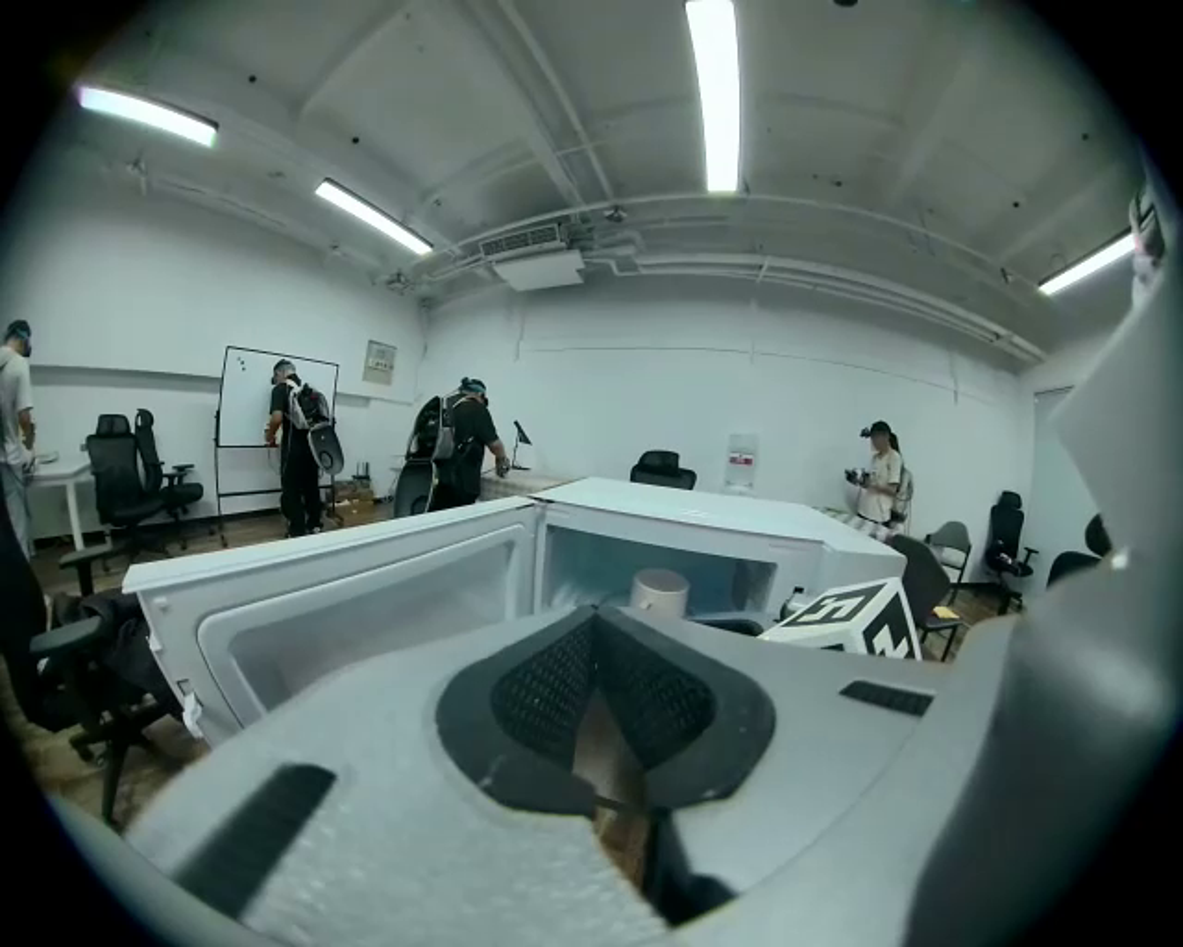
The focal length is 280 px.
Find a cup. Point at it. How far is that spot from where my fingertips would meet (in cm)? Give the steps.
Where the fingertips would meet: pixel (612, 599), depth ≈ 11.0 cm
Cup: pixel (660, 594), depth ≈ 35.7 cm
Ahead = object depth - fingertip depth = 35.7 - 11.0 = 24.7 cm
Right of the fingertips ≈ 8.4 cm
Down from the fingertips ≈ 11.6 cm
Total distance = sqrt(ahead^2 + right^2 + down^2) = sqrt(24.7^2 + 8.4^2 + 11.6^2) = 28.6 cm
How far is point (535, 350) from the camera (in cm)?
312.3
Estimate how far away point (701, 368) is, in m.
2.549
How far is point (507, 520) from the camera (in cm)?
29.0
